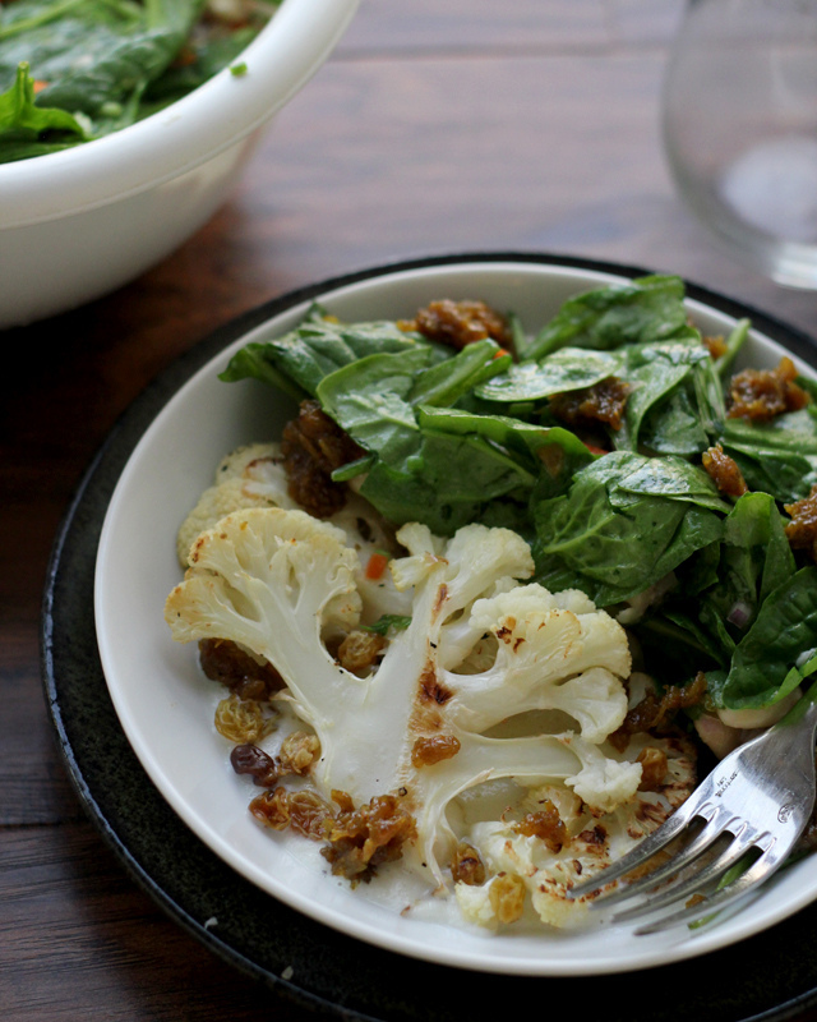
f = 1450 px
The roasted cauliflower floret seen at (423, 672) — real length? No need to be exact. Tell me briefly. That's around 11 cm.
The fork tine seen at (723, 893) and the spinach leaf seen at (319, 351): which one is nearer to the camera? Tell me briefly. The fork tine is nearer the lens.
